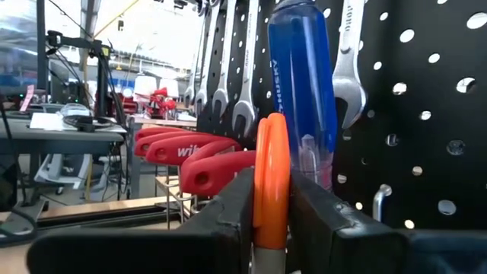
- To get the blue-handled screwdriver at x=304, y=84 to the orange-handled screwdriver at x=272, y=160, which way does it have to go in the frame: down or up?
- Down
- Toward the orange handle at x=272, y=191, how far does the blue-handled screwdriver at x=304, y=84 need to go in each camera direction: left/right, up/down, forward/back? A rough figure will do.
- Left by 2 cm, down by 4 cm and back by 2 cm
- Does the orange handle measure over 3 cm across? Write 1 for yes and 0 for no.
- 0
